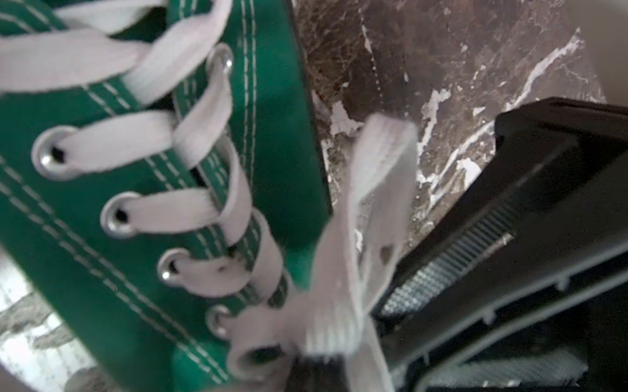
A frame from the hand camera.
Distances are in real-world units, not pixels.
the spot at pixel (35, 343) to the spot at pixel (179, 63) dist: 91 mm.
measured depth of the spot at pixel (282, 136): 116 mm.
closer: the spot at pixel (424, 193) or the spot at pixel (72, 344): The spot at pixel (72, 344).
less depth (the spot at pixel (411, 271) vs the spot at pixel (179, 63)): The spot at pixel (179, 63).
